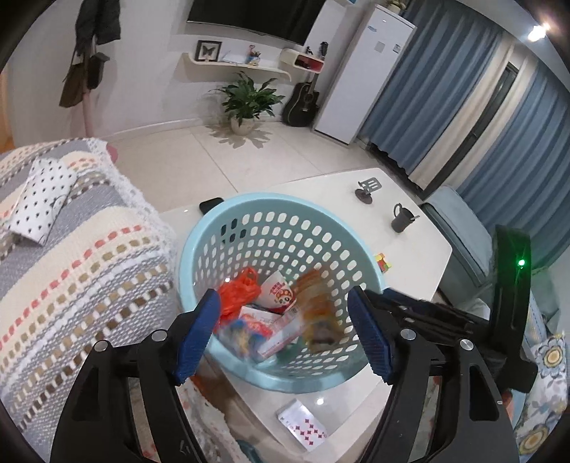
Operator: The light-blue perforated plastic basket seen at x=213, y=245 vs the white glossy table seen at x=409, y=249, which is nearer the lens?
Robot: I'd say the light-blue perforated plastic basket.
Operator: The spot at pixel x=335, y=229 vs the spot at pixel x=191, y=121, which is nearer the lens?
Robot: I'd say the spot at pixel x=335, y=229.
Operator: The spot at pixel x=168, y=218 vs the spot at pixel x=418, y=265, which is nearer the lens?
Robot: I'd say the spot at pixel x=168, y=218.
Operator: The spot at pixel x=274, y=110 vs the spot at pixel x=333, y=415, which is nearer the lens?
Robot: I'd say the spot at pixel x=333, y=415.
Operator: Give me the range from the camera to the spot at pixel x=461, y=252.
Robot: It's about 41.7 in away.
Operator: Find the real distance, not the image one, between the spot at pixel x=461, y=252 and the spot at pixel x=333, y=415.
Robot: It comes to 50.0 in.
